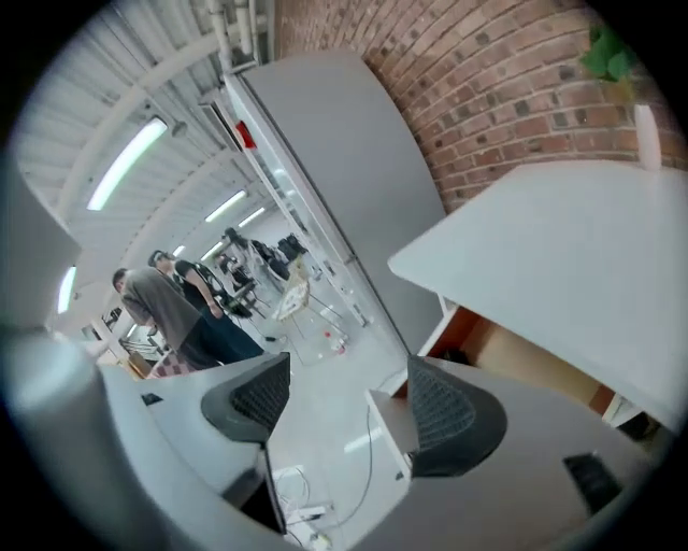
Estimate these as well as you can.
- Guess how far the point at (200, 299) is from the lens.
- Somewhere near 1.180 metres.
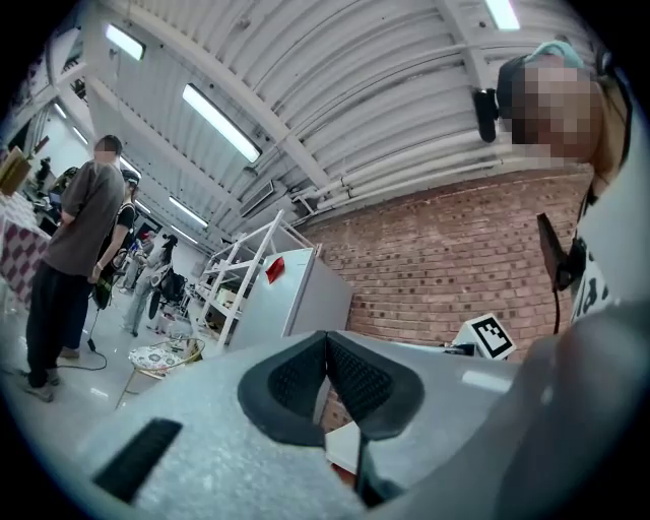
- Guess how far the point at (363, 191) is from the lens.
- Somewhere near 1.536 metres.
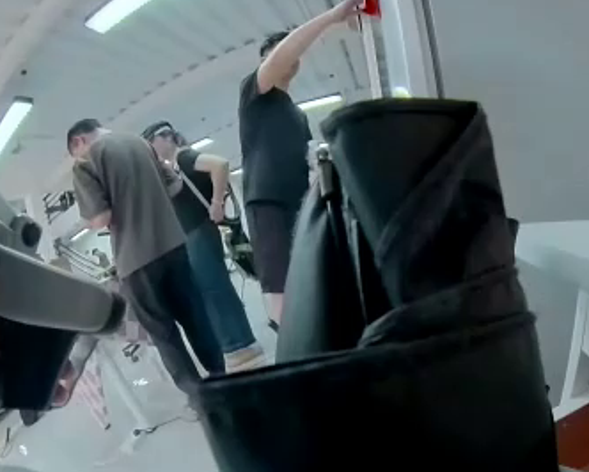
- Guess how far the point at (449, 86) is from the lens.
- Somewhere near 0.417 metres.
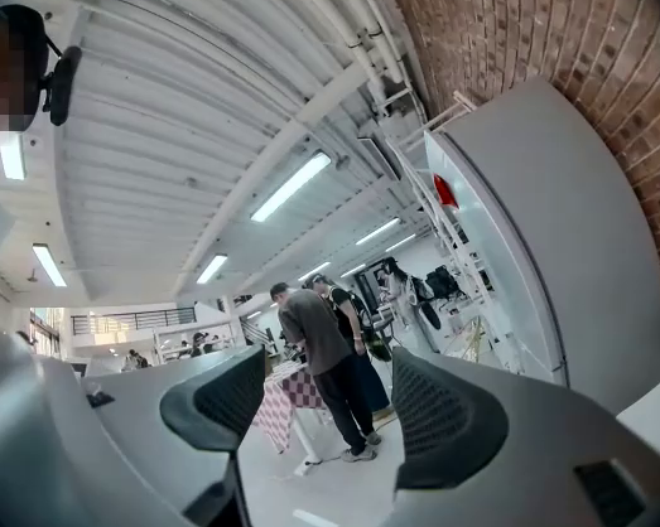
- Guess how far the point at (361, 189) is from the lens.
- Somewhere near 3.203 metres.
